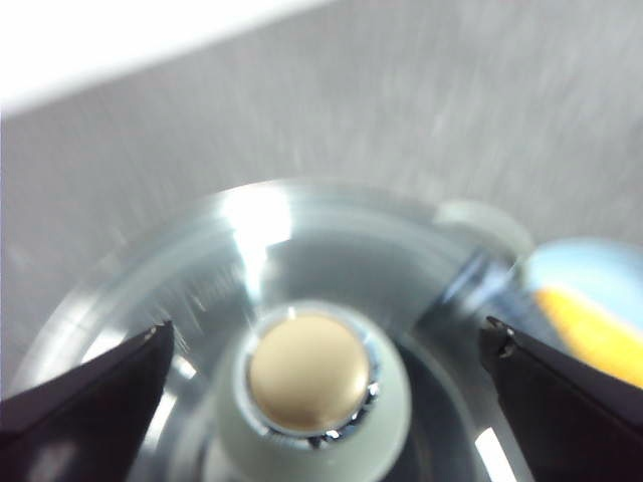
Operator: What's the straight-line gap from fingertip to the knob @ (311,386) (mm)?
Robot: Approx. 22mm
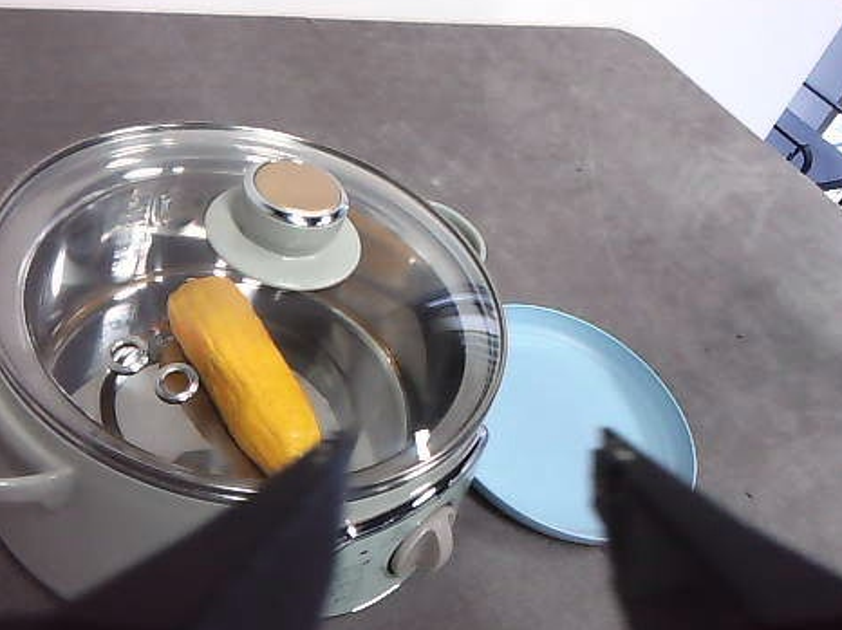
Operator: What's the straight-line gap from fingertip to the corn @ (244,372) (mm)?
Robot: Approx. 307mm
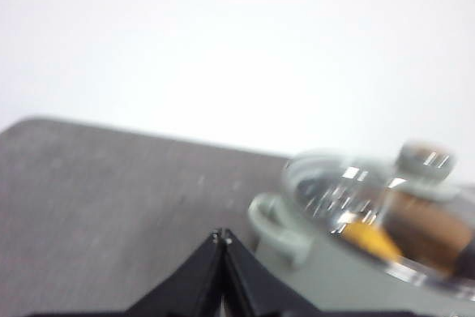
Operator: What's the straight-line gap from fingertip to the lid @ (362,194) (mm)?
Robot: Approx. 356mm
